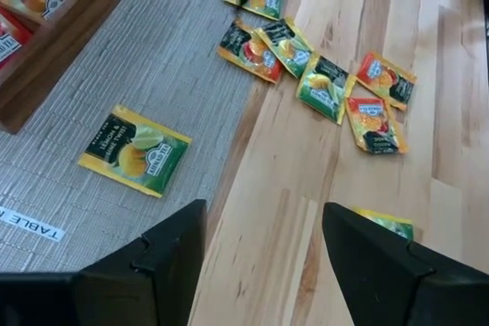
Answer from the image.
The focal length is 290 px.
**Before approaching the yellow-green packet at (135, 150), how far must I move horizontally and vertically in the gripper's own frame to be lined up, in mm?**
To center the yellow-green packet at (135, 150) on the tool axis, the gripper moves 109 mm to the left and 22 mm down.

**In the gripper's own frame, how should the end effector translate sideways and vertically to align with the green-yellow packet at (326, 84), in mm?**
Aligning the claw with the green-yellow packet at (326, 84) in the tool frame takes 86 mm to the right and 27 mm up.

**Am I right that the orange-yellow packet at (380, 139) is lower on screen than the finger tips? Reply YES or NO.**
NO.

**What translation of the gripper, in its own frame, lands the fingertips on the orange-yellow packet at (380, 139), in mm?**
It's 148 mm to the right, 33 mm down and 235 mm forward.

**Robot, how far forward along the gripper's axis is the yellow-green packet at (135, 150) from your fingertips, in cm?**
Still 15.5 cm.

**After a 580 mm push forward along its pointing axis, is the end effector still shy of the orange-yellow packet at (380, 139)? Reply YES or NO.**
NO

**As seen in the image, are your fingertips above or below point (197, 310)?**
The fingertips appear above point (197, 310) in the image.

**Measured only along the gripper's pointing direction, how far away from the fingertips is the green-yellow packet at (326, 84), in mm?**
Approximately 265 mm.

